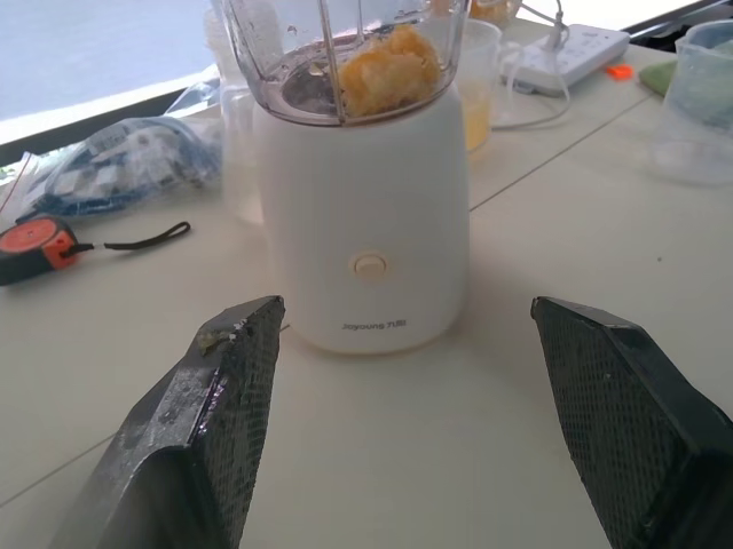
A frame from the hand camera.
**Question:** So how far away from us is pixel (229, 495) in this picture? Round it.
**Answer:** Pixel (229, 495) sits about 0.07 m away.

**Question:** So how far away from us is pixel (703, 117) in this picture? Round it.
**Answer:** Pixel (703, 117) sits about 0.40 m away.

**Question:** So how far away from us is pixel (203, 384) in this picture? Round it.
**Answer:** Pixel (203, 384) sits about 0.06 m away.

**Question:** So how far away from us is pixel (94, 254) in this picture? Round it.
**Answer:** Pixel (94, 254) sits about 0.40 m away.

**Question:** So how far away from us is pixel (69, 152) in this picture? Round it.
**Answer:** Pixel (69, 152) sits about 0.46 m away.

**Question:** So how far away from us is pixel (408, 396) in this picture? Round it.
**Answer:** Pixel (408, 396) sits about 0.27 m away.

